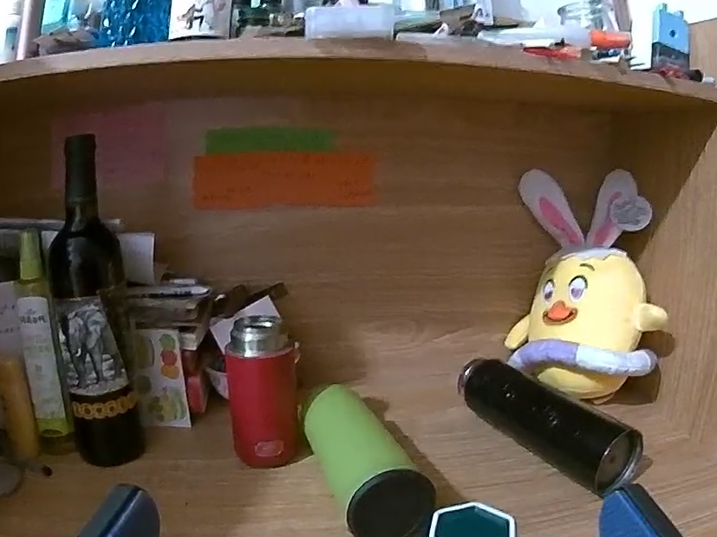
Is the strip of image to the left of the yellow plush chick near column 589, row 325 narrower than the strip to its right?
1) yes 2) no
-> 2) no
If the picture were rotated 90 degrees to the right, would the yellow plush chick near column 589, row 325 sit below or above the wine bottle near column 90, row 314?
1) above 2) below
-> 2) below
Suppose something hits the red flask near column 258, row 393 on the side opposite the wine bottle near column 90, row 314. Does the red flask near column 258, row 393 move left or right in the image?
1) left 2) right
-> 1) left
Which side of the red flask near column 258, row 393 is the inner side, facing the black flask near column 550, row 424, in the image, left or right?
1) right 2) left
-> 1) right
If the black flask near column 550, row 424 were pushed directly toward the centre of the photo, which way would it move in the image, right or left?
1) right 2) left
-> 2) left
